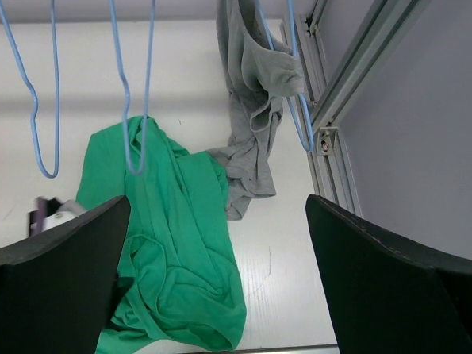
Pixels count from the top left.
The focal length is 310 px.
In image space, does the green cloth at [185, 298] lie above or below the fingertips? below
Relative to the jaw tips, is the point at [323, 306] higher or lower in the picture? lower
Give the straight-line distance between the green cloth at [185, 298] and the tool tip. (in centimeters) 38.3 centimetres
